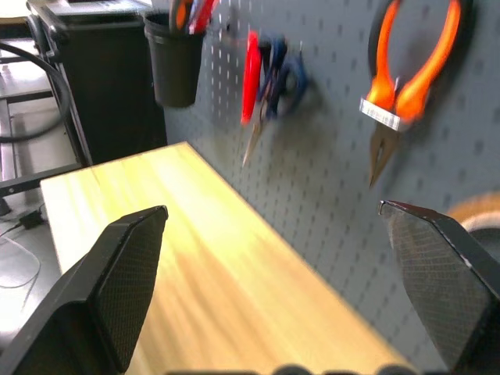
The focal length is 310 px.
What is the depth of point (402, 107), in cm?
21.9
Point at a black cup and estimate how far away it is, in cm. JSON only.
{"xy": [176, 52], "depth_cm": 39.2}
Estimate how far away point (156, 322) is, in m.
0.352
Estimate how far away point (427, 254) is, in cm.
7.9
